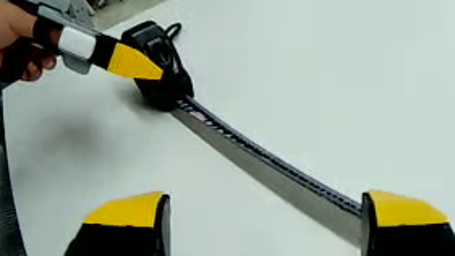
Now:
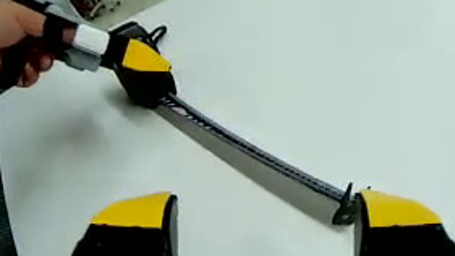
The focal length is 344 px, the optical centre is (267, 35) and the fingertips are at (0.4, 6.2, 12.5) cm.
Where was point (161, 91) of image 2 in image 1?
[175, 93]
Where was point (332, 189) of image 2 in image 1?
[335, 194]
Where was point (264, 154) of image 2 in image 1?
[271, 156]
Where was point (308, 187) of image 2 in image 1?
[312, 191]
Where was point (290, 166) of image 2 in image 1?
[295, 169]
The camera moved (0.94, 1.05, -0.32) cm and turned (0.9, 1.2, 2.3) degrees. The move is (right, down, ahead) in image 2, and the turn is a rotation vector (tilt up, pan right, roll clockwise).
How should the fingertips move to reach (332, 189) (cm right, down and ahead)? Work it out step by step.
In image 1: (335, 194)
Lens distortion: too large to triangulate
Estimated depth ~ 18.4 cm
Right of the camera ~ 3.8 cm
Down from the camera ~ 9.0 cm
From the fingertips = (right, down, depth) - fingertips = (3.8, 9.0, 18.4) - (0.4, 6.2, 12.5) = (3.4, 2.8, 5.9) cm
Between the fingers? no
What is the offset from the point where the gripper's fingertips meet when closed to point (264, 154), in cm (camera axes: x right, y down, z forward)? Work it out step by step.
In image 1: (271, 156)
Lens distortion: too large to triangulate
Estimated depth ~ 23.3 cm
Right of the camera ~ -0.2 cm
Down from the camera ~ 8.5 cm
From the fingertips = (right, down, depth) - fingertips = (-0.2, 8.5, 23.3) - (0.4, 6.2, 12.5) = (-0.6, 2.3, 10.8) cm
Between the fingers? no
